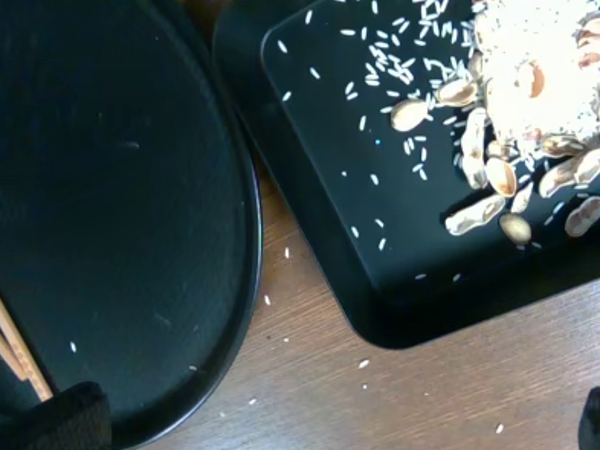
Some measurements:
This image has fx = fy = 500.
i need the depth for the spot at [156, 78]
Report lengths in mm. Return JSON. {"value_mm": 285}
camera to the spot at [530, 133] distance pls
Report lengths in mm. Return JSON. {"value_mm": 242}
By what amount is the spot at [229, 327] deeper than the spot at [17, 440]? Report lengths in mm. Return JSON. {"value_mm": 237}
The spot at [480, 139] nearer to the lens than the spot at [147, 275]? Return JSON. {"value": true}
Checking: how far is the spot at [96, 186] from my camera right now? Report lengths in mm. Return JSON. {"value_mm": 314}
